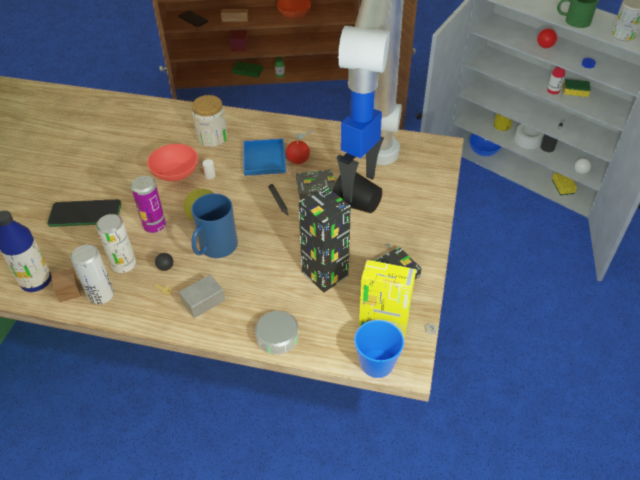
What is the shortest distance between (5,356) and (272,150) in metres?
1.170

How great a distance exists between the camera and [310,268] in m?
1.369

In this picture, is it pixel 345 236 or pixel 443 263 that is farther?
pixel 443 263

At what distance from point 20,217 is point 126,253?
34.0 cm

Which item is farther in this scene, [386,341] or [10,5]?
[10,5]

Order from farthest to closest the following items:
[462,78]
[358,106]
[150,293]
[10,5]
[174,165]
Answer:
[10,5] > [462,78] > [174,165] > [150,293] > [358,106]

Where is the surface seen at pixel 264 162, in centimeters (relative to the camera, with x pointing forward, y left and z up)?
(165.6, 13.9, 19.5)

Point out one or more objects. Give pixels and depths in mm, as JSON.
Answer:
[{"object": "block", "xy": [202, 296], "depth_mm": 1327}, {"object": "ball", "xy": [164, 261], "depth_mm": 1395}]

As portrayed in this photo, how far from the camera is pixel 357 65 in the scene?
110.2 centimetres

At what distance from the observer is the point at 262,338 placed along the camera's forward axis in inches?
49.63

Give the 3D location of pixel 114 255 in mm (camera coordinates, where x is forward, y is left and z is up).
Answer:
(1371, 427, -32)

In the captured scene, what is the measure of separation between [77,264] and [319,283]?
0.478 m

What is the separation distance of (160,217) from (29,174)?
0.415 metres

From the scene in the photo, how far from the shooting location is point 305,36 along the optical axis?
10.324ft

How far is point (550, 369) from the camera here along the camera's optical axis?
2.082 metres

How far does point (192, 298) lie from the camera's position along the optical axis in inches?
52.11

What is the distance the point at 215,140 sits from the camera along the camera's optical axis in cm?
168.4

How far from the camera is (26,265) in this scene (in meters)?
1.329
